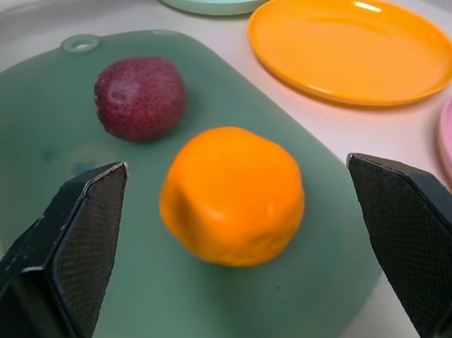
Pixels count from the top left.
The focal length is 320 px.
Q: I'd like the distance from the camera to the smooth orange ball. Answer in cm. Roughly is fine. Use a full sentence.
A: The z-distance from the camera to the smooth orange ball is 14 cm.
Q: Does a 13 cm opening suffice to grasp the smooth orange ball across its width? Reply YES or NO.
A: YES
